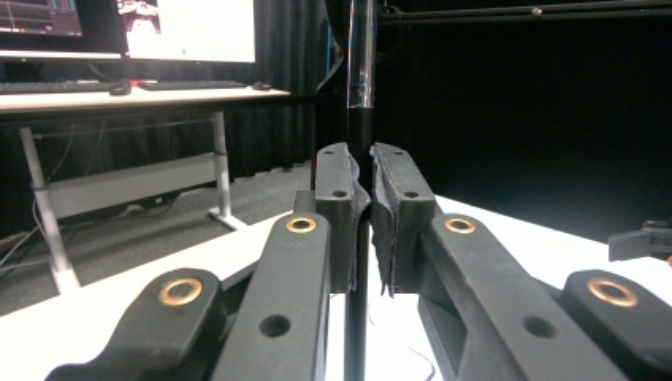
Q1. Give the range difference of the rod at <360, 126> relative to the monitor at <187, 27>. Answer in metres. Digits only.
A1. -1.376

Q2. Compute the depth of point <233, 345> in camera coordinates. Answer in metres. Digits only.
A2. 0.048

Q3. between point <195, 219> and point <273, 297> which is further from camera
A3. point <195, 219>

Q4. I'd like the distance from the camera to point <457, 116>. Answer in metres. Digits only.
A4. 1.009

